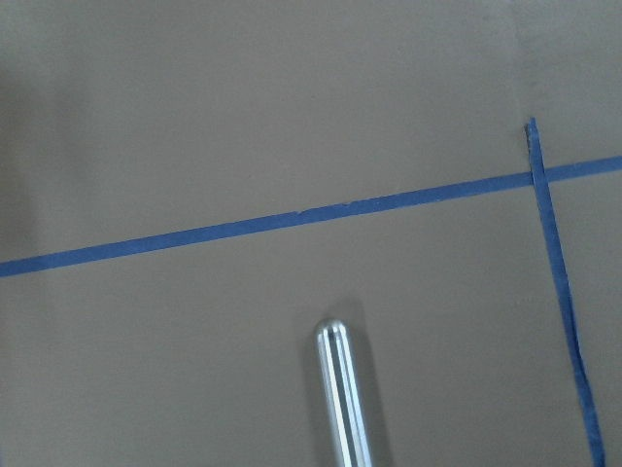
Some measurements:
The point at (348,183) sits 31.9 cm from the camera.
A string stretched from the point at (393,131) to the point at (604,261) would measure 17.4 cm.
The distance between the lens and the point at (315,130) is 32.1 cm.
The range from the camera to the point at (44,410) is 31.2 cm.
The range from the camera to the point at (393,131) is 32.1 cm.
